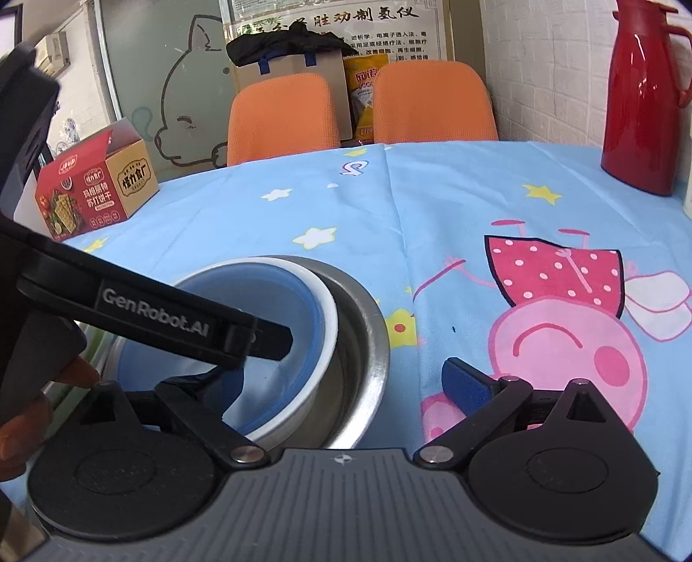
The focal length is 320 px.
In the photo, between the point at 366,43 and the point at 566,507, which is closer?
the point at 566,507

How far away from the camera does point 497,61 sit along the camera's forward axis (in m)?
0.907

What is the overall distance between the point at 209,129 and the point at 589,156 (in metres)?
1.556

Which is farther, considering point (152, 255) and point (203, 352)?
point (152, 255)

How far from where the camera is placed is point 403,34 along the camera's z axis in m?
1.016

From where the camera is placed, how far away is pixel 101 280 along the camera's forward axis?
0.244 ft

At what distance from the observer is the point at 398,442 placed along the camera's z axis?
0.128 m

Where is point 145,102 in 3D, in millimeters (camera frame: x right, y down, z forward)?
(-1045, -944, 1265)

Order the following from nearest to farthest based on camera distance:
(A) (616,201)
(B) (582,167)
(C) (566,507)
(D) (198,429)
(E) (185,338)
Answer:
(C) (566,507), (D) (198,429), (E) (185,338), (A) (616,201), (B) (582,167)

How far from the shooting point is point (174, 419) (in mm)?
68

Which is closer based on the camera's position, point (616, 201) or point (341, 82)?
point (616, 201)

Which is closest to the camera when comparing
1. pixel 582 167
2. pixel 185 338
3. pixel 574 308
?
pixel 185 338

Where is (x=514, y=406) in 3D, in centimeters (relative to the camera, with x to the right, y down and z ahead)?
(4.5, 3.3, 7.2)

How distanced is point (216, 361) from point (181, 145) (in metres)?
1.716

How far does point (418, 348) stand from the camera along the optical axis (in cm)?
16.8

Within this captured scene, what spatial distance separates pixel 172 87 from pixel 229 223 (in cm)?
146.0

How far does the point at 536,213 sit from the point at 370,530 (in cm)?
30.5

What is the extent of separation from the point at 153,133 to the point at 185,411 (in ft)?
6.017

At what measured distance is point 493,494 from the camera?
0.042 metres

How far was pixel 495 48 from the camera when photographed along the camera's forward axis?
34.60 inches

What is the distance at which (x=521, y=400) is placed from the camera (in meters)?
0.074

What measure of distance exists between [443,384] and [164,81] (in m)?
1.772

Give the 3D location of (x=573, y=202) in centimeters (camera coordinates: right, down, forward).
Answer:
(24.4, -8.4, 27.5)
